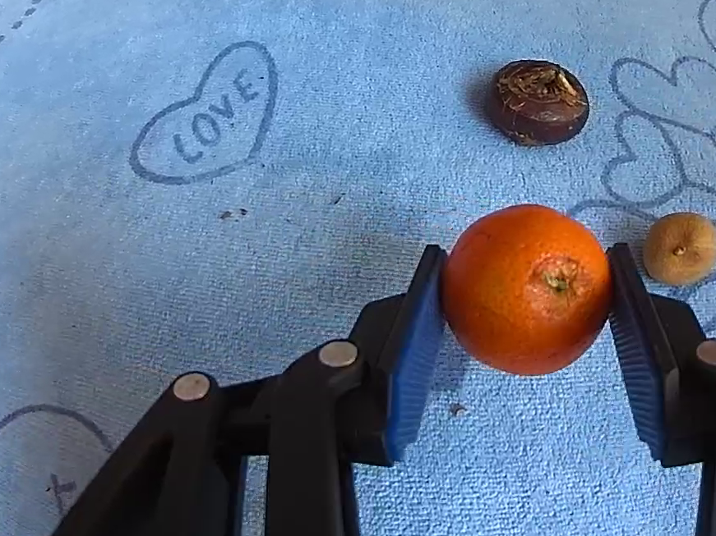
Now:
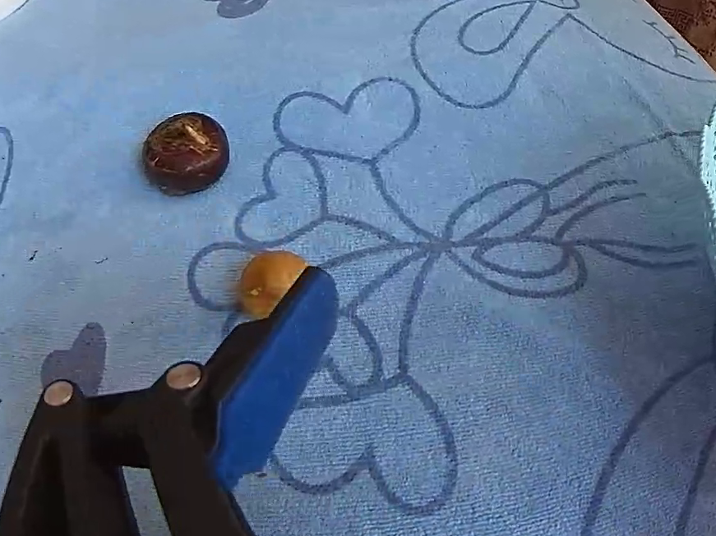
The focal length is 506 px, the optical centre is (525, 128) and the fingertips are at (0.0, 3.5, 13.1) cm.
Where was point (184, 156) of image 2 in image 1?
[554, 106]
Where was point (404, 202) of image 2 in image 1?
out of view
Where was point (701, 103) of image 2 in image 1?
out of view
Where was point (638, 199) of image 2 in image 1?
out of view
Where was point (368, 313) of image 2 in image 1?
out of view
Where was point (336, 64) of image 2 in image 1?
[647, 35]
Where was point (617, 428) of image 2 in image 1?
out of view
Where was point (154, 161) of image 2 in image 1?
[518, 106]
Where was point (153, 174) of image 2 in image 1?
[504, 119]
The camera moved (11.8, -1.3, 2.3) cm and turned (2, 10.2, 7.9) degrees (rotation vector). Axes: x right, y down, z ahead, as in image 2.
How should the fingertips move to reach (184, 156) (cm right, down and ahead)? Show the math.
Match in image 1: (554, 106)
Lens distortion: too large to triangulate
Depth by eye ~ 17.6 cm
Right of the camera ~ -14.2 cm
Down from the camera ~ 1.2 cm
Offset = (right, down, depth) - fingertips = (-14.2, 1.2, 17.6) - (0.0, 3.5, 13.1) = (-14.2, -2.3, 4.5) cm
Is that point where the fingertips would close? no
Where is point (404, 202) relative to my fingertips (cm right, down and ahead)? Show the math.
Match in image 1: out of view, so can't triangulate
Depth by eye ~ 21.2 cm
Right of the camera ~ -5.2 cm
Down from the camera ~ 3.2 cm
Offset = (right, down, depth) - fingertips = (-5.2, 3.2, 21.2) - (0.0, 3.5, 13.1) = (-5.2, -0.3, 8.1) cm
Is that point where the fingertips would close? no
